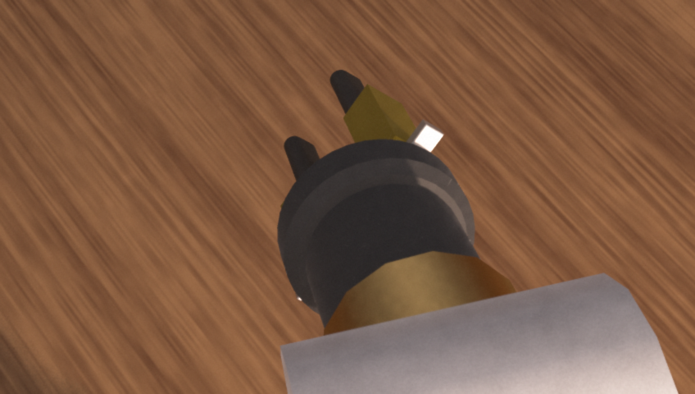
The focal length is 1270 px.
From the viewpoint of this photo, the surface at (316,372) is 0.396 m away.
From the viewpoint of this photo, the surface at (314,331) is 0.870 m away.
From the viewpoint of this photo, the surface at (545,313) is 0.406 m away.
From the viewpoint of this photo, the surface at (450,23) is 0.992 m away.
From the viewpoint of this photo, the surface at (609,306) is 0.405 m away.
